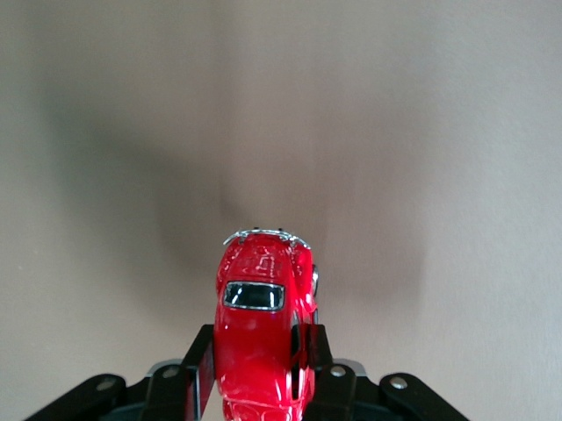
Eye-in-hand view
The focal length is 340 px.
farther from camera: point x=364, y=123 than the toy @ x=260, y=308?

Yep.

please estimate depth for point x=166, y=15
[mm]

That's 165 millimetres.

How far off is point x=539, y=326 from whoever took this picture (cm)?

The camera is 15.8 centimetres from point x=539, y=326.

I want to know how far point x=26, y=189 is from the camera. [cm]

21.8 centimetres or so.

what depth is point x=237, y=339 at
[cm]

It's roughly 13.3 centimetres from the lens.

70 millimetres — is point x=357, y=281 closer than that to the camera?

Nope.

